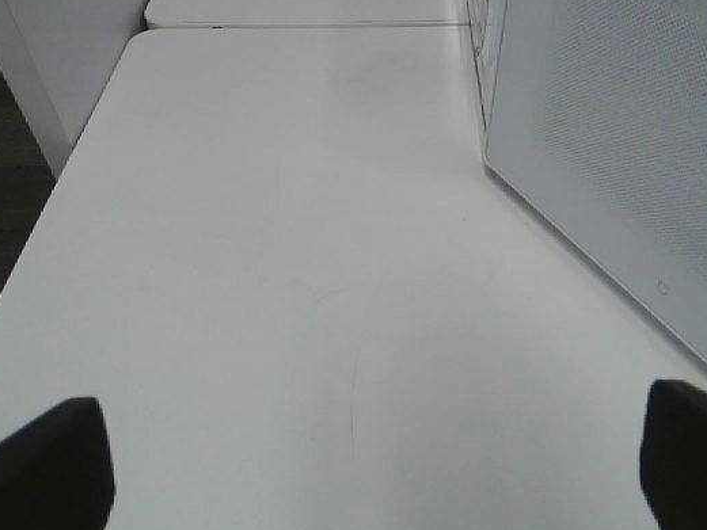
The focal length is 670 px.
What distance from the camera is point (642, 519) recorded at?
0.351m

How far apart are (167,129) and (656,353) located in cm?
43.5

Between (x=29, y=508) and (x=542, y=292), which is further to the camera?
(x=542, y=292)

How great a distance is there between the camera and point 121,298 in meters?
0.471

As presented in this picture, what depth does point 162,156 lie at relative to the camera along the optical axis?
0.574 meters

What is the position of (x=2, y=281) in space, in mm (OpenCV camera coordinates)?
(-803, 37, 1566)

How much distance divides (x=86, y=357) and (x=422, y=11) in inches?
19.56

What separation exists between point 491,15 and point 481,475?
1.083 ft

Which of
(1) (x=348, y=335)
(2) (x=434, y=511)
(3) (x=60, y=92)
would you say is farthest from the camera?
(3) (x=60, y=92)

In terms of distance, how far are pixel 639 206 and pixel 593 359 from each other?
99 millimetres

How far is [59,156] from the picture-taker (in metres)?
0.600

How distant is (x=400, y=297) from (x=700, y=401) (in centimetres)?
35.3

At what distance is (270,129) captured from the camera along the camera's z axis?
59.2 cm

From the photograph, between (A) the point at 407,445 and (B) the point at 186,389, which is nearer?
(A) the point at 407,445

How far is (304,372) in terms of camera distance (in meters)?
0.422

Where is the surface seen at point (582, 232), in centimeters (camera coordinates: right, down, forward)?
(15.8, -2.2, 45.9)

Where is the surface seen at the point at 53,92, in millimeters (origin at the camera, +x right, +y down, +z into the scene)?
(-246, -142, 558)

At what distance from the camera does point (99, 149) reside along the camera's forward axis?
1.916ft

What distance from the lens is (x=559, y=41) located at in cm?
40.5

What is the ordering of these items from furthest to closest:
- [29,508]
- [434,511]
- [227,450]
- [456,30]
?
[456,30] → [227,450] → [434,511] → [29,508]

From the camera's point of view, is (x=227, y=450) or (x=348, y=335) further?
(x=348, y=335)

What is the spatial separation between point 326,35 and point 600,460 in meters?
0.498

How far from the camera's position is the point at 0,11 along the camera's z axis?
1.614ft
